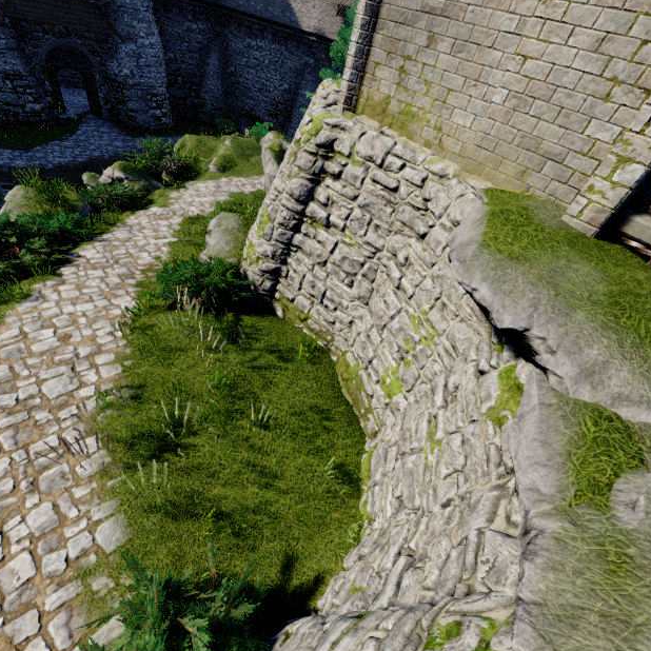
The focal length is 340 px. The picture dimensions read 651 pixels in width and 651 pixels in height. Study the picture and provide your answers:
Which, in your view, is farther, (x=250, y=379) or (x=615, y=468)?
(x=250, y=379)

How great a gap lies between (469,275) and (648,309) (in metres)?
1.61

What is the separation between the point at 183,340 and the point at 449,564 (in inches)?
243

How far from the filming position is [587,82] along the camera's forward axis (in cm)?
410

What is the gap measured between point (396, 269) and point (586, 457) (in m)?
4.28

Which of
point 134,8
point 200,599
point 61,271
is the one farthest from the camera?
point 134,8

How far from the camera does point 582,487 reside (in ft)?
7.53

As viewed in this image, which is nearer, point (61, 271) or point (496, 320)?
point (496, 320)

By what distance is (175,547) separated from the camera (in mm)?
4530

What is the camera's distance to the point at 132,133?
23952 millimetres

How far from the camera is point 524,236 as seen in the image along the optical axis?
12.4ft

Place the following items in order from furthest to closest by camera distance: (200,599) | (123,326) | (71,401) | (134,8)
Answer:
(134,8), (123,326), (71,401), (200,599)

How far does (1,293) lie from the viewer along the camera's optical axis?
724cm

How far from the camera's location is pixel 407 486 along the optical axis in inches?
173

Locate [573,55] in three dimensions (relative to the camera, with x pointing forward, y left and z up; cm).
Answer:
(411, -301, 328)

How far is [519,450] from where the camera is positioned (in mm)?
2745

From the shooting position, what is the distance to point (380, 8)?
18.4 feet

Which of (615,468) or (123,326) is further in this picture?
(123,326)

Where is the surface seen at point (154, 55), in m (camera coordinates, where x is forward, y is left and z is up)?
(23.78, 12.14, 19.15)

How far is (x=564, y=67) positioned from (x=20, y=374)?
9.32 m

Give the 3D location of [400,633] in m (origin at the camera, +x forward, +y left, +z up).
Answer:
(2.21, -0.49, -2.01)

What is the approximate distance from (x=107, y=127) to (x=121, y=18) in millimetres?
6674

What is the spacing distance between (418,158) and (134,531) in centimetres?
712
